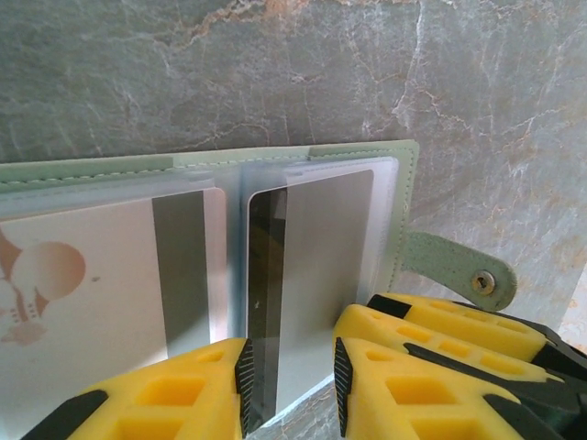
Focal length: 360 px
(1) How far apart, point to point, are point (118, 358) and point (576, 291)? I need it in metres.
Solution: Around 0.609 metres.
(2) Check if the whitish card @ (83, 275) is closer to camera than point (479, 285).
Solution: Yes.
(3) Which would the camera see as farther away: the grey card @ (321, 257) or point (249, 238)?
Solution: It would be the grey card @ (321, 257).
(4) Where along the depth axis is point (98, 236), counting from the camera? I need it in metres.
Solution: About 0.076 metres from the camera.
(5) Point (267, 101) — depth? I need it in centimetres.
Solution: Estimated at 10.2 centimetres.
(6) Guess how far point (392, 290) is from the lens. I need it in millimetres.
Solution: I'd say 179 millimetres.
